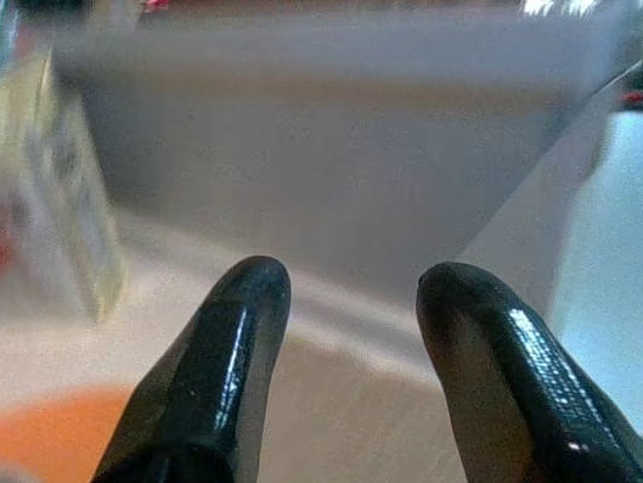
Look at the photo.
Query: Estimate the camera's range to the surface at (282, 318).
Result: 10.0 centimeters
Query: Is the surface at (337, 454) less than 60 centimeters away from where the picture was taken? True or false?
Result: true
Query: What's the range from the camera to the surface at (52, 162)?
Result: 37.3 centimeters
